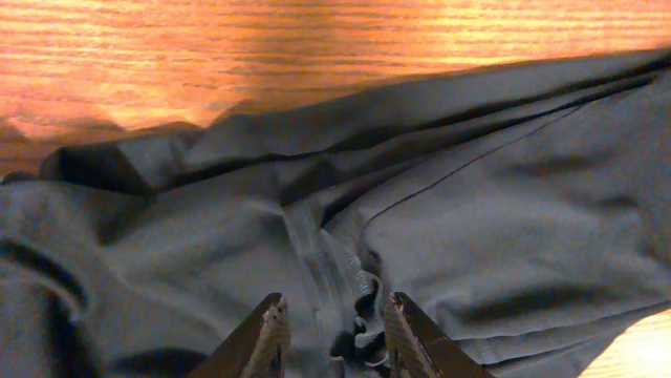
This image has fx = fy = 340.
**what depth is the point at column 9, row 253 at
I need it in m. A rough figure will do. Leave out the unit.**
0.16

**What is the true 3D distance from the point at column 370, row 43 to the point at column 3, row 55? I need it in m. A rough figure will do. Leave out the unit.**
0.18

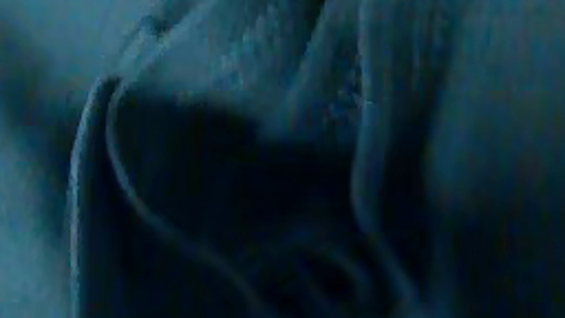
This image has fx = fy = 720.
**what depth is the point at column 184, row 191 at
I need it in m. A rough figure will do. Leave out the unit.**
0.11

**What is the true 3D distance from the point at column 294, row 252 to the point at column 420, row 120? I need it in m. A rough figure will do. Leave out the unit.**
0.03

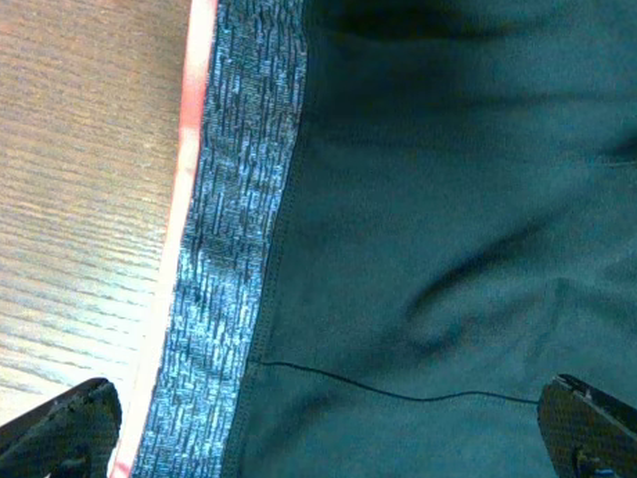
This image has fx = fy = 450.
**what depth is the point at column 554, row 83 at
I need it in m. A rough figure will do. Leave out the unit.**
0.21

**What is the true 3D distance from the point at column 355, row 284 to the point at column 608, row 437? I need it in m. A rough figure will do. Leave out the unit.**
0.14

